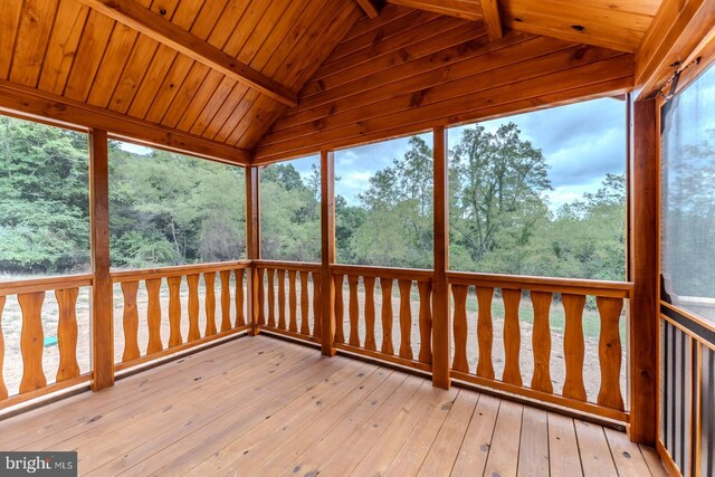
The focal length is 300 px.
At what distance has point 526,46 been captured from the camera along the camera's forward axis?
2.08 meters

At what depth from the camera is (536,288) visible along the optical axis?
7.07 feet

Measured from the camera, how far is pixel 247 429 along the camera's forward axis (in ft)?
6.37

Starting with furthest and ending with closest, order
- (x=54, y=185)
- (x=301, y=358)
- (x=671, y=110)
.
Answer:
(x=301, y=358) → (x=54, y=185) → (x=671, y=110)

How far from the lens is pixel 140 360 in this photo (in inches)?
110

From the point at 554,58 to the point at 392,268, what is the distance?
6.38 feet

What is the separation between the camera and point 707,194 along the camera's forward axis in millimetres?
1277

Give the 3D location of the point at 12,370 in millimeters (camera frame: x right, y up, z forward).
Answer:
(-2497, -955, 2176)

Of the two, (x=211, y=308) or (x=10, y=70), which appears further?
(x=211, y=308)

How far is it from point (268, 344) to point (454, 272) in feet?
7.45

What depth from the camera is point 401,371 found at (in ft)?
9.12

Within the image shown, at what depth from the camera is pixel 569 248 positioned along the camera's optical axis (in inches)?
80.6

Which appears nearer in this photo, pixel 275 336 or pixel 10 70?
pixel 10 70

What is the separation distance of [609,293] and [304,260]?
2.67 meters

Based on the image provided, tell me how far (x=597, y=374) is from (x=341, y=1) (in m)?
3.61

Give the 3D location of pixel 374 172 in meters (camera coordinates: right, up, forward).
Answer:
(0.17, 0.63, 2.88)

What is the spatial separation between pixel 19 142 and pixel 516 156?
140 inches

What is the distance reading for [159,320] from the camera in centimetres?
298

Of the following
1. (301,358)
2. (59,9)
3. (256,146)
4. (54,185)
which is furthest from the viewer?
(256,146)

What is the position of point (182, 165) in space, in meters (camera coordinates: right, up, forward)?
(-1.83, 0.76, 3.14)

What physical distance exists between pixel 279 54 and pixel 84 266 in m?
2.48

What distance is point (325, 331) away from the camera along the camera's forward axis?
316cm

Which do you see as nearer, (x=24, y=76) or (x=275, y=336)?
(x=24, y=76)
